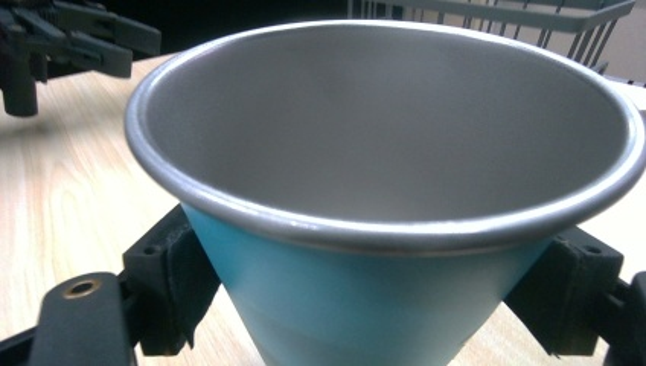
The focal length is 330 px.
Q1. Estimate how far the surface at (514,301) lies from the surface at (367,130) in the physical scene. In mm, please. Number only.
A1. 65

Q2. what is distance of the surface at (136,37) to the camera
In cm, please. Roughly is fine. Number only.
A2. 32

